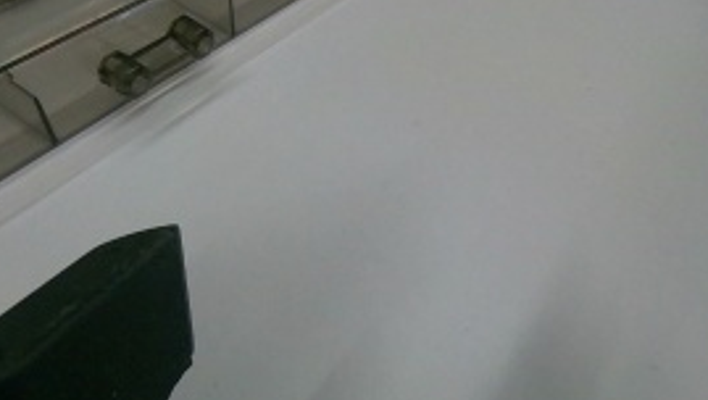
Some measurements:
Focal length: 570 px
Checking: how far is point [251, 43] from my camera right now in millimeters? The range from the camera to point [251, 43] is 216 mm.
Would you say point [306, 140] is behind point [493, 280], depth-wise, from the camera's view? yes
Point [622, 311] or point [377, 96]: which one is farther away from the camera? Given point [622, 311] and point [377, 96], the farther one from the lens is point [377, 96].
Compute the norm of the vector from point [622, 311] to the small barbell-shaped handle at [153, 53]. Use millimeters. The segment joining point [622, 311] and the small barbell-shaped handle at [153, 53] has a length of 159 mm.
Does the small barbell-shaped handle at [153, 53] fall at a range of less than 400 mm from the camera? yes
need distance point [306, 140] to point [377, 96]
Use millimeters. The distance separating point [306, 140] and point [377, 96] is roughly 34 mm.
Find the distance between point [617, 217] and point [46, 140]. Use millimeters. The vector from point [617, 217] to point [46, 140] has a length of 174 mm.
